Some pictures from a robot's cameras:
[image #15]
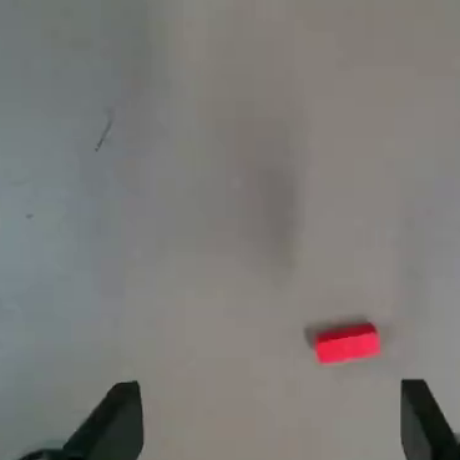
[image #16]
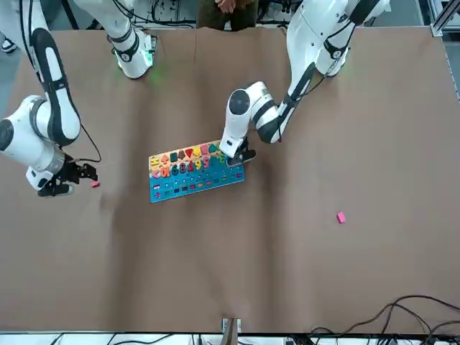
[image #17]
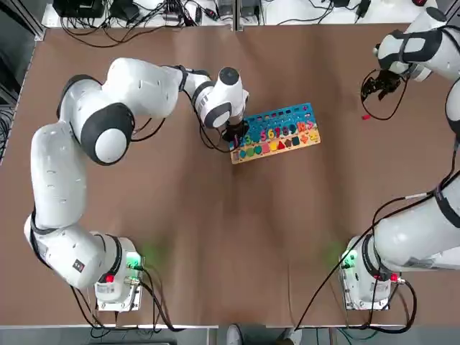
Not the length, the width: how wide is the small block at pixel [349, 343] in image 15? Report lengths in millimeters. Approximately 18 millimetres
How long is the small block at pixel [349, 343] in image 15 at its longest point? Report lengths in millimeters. Approximately 33 millimetres
